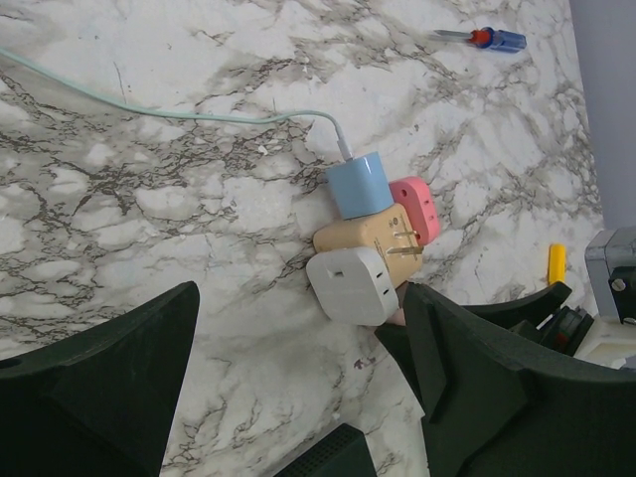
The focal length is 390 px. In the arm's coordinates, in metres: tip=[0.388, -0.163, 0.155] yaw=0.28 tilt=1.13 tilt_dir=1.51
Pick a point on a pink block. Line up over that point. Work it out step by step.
Pink block: pixel (409, 191)
Going straight down, the gripper lands at: (192, 296)
Gap right in the picture ≈ 0.140 m
Gap up in the picture ≈ 0.079 m
Picture right, in the arm's axes = (cos(yaw), sin(yaw)) = (cos(0.28), sin(0.28)) = (0.961, 0.276)
Picture up, in the arm's axes = (-sin(yaw), cos(yaw)) = (-0.276, 0.961)
Move = gap right × picture right + gap up × picture up = 0.140 × (0.961, 0.276) + 0.079 × (-0.276, 0.961) = (0.113, 0.115) m
New position = tip + move = (0.388, -0.163) + (0.113, 0.115) = (0.501, -0.048) m
Length of the move = √(0.113² + 0.115²) = 0.161 m
Lined up to begin with (within 0.02 m)? 0.161 ≥ 0.02, so no
